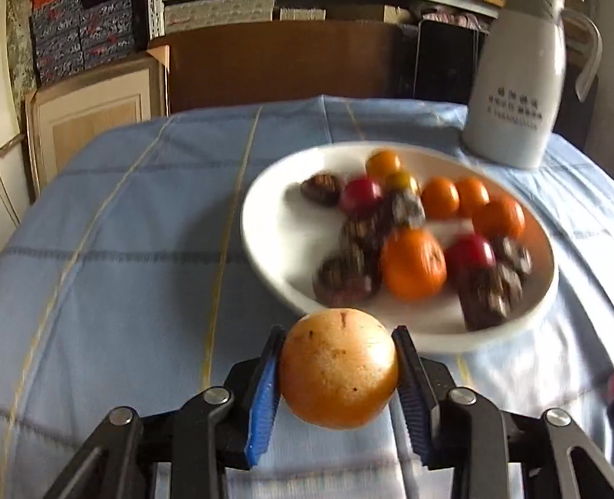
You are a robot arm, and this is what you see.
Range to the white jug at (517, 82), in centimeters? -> About 33.0 centimeters.
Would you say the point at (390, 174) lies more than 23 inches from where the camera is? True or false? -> False.
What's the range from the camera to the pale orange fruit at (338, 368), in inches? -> About 3.7 inches.
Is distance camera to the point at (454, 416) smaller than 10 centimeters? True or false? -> True.
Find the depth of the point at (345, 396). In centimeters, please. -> About 9.1 centimeters.
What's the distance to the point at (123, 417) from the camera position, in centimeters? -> About 6.9 centimeters.
